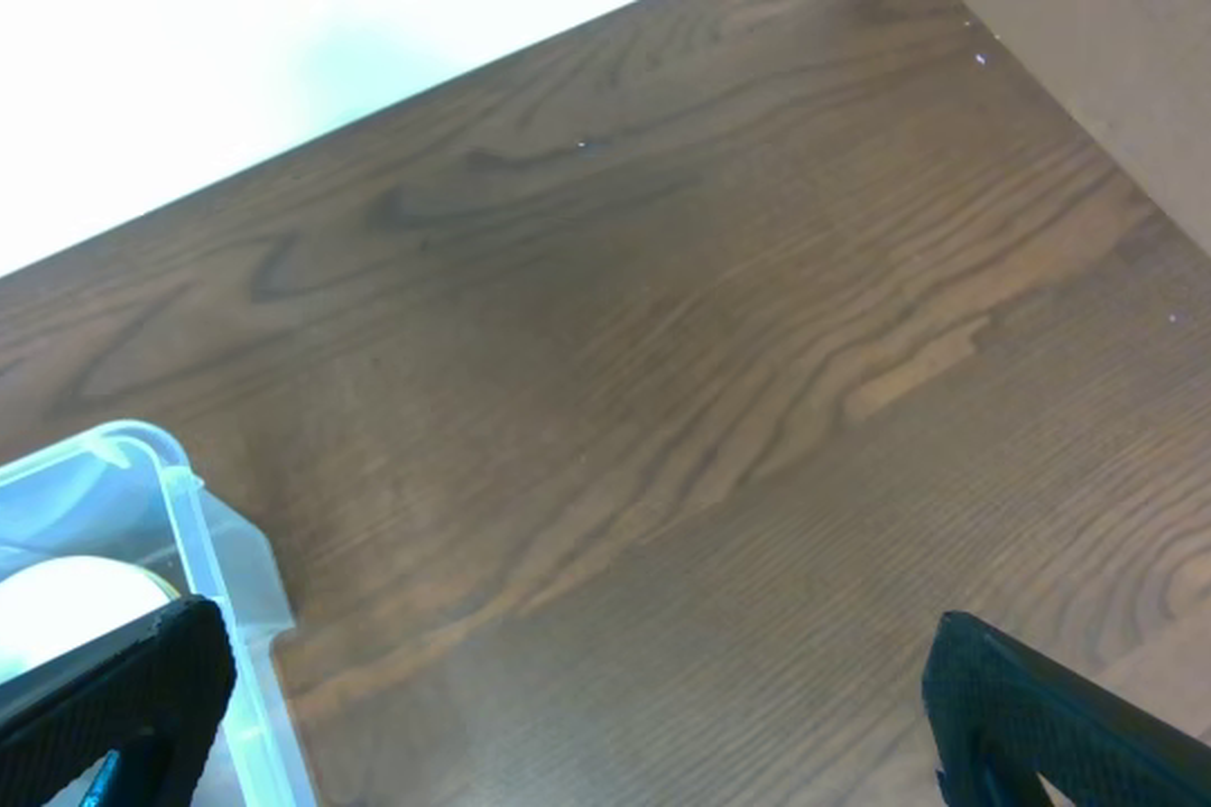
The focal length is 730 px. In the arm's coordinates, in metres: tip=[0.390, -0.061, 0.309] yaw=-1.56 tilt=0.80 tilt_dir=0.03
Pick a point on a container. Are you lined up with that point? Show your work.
Container: pixel (104, 496)
Spot straight below the gripper: (583, 678)
Offset right in the picture: about -0.215 m
Offset up in the picture: about 0.074 m
Picture right, in the arm's axes = (cos(yaw), sin(yaw)) = (cos(-1.56), sin(-1.56)) = (0.011, -1.000)
Picture up, in the arm's axes = (-sin(yaw), cos(yaw)) = (1.000, 0.011)
Move = offset right * picture right + offset up * picture up = -0.215 * (0.011, -1.000) + 0.074 * (1.000, 0.011) = (0.072, 0.216) m
New position = tip + move = (0.390, -0.061) + (0.072, 0.216) = (0.462, 0.155) m
Distance to move = sqrt(0.072^2 + 0.216^2) = 0.228 m
Lined up (within 0.02 m)? 0.228 >= 0.02, so no
